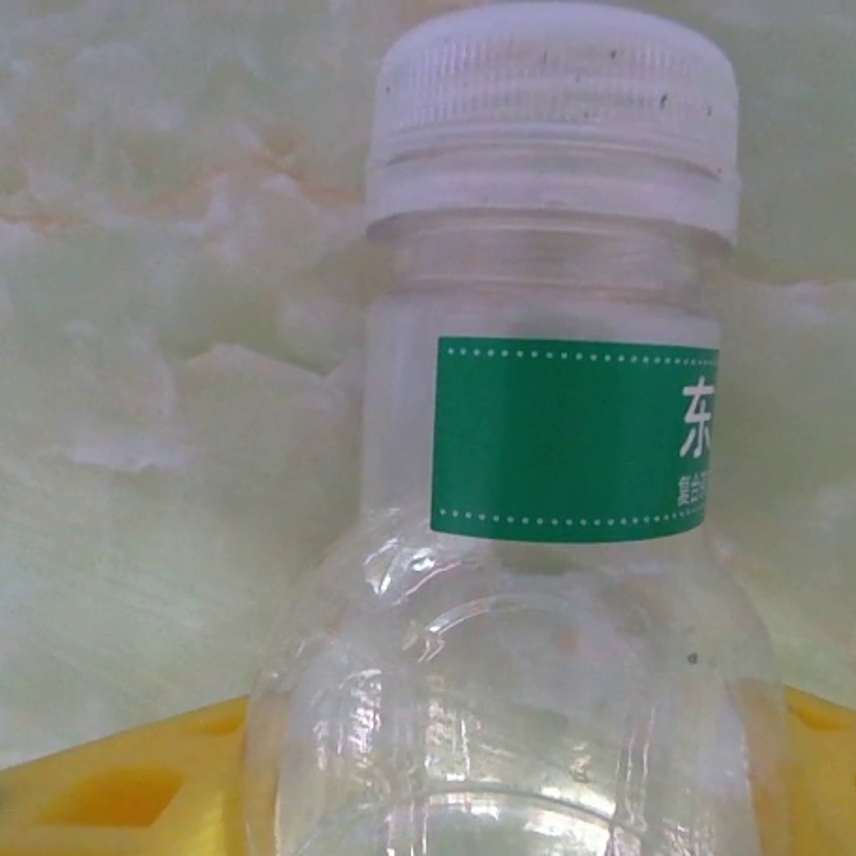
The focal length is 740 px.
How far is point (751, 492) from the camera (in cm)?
11.7
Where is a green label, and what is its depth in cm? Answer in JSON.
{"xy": [558, 443], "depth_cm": 7.7}
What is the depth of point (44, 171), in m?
0.121
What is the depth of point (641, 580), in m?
0.076
